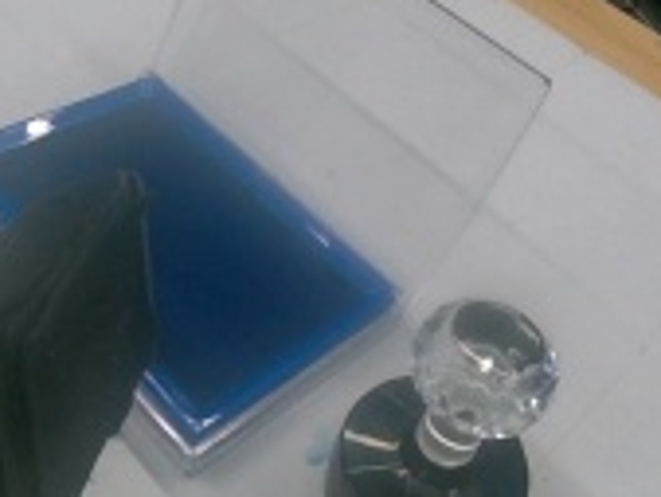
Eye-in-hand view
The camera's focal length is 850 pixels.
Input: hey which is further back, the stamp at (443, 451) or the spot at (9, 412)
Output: The stamp at (443, 451) is the farther one.
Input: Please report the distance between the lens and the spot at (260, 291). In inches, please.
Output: About 10.5 inches from the camera.
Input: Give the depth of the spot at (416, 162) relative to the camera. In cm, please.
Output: It's about 27.6 centimeters away.
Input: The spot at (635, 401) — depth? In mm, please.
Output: Looks like 284 millimeters.
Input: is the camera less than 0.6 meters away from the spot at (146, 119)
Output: Yes
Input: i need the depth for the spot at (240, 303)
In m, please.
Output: 0.262 meters, roughly.
